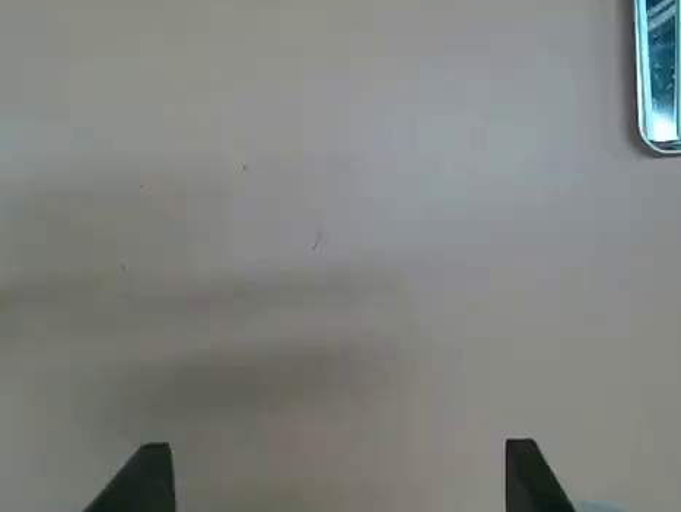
The camera is separated from the point at (290, 347) by 55.7 centimetres.
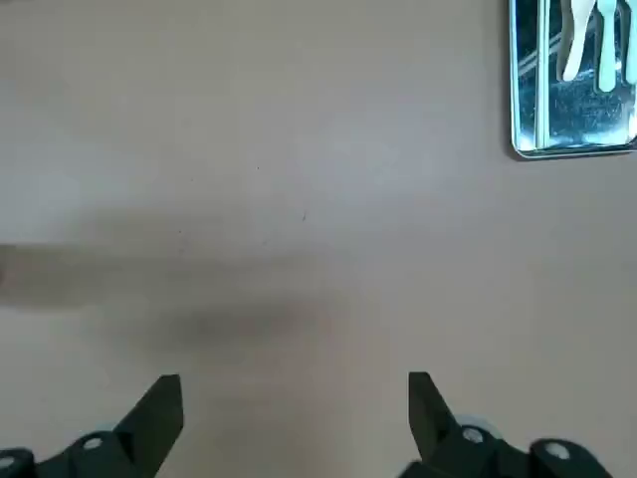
The camera is separated from the point at (18, 206) by 58.8 centimetres.
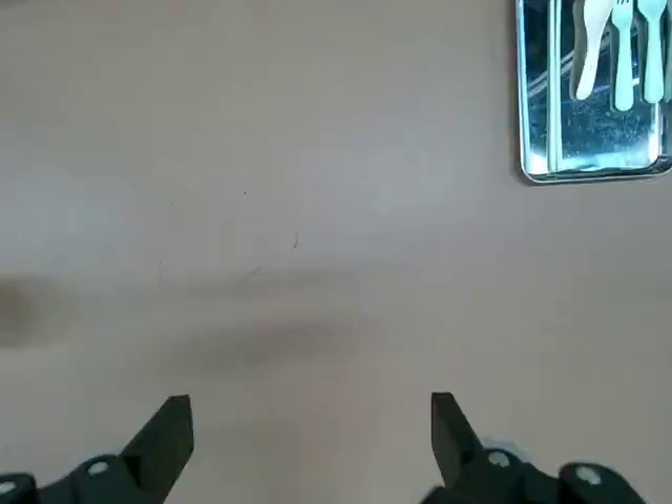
The camera is separated from the point at (66, 338) by 57.5 centimetres.
